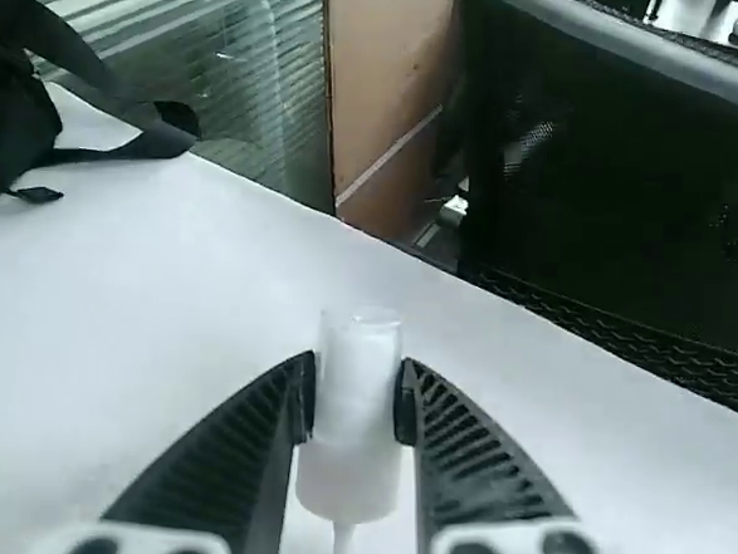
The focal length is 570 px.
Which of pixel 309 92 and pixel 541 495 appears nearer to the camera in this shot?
pixel 541 495

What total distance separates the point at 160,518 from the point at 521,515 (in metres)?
0.052

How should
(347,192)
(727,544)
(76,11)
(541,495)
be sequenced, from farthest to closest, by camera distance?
1. (347,192)
2. (76,11)
3. (727,544)
4. (541,495)

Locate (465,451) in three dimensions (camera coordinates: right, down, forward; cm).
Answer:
(1.7, 3.2, 10.2)

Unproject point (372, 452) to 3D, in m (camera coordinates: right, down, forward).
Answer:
(0.001, 0.042, 0.136)

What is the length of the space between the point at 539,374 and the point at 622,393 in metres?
0.053

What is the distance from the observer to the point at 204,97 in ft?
2.659

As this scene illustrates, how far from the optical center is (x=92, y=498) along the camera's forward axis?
30.4 centimetres

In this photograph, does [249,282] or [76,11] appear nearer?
[249,282]

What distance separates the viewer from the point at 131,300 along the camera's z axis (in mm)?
395

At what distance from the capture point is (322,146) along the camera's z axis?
3.458 feet

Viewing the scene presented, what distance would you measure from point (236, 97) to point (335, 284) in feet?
1.790

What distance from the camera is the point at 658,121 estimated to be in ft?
1.208

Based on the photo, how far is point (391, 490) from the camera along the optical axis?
142mm

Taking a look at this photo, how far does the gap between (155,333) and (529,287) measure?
0.325m

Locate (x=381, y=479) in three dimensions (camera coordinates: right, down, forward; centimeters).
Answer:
(0.3, 5.0, 13.8)

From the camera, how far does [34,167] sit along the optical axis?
18.85 inches

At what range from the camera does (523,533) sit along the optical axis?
78 millimetres

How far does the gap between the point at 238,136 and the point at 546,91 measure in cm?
59.8

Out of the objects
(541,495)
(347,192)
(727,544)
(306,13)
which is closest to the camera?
(541,495)

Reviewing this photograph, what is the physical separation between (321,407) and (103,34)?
671 millimetres

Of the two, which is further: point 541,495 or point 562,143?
point 562,143

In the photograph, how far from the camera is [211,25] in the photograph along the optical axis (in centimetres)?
76.0
